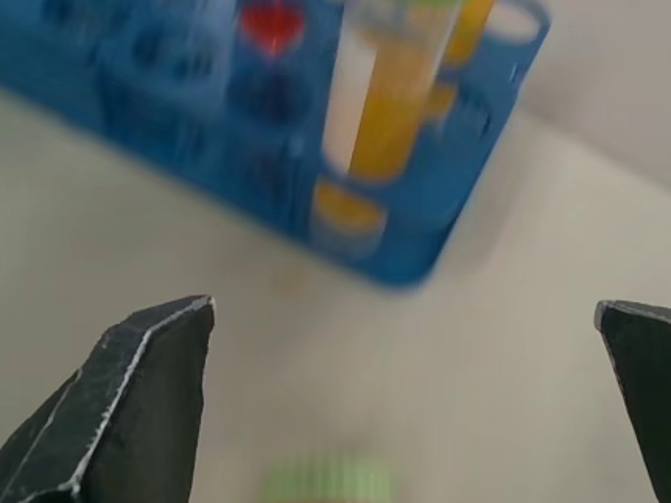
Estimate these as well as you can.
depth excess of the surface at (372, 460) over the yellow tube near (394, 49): 2.6 centimeters.
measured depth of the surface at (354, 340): 20.7 centimeters.
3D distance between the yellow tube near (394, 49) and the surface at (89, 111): 12.9 centimeters.
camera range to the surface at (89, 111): 22.8 centimeters.
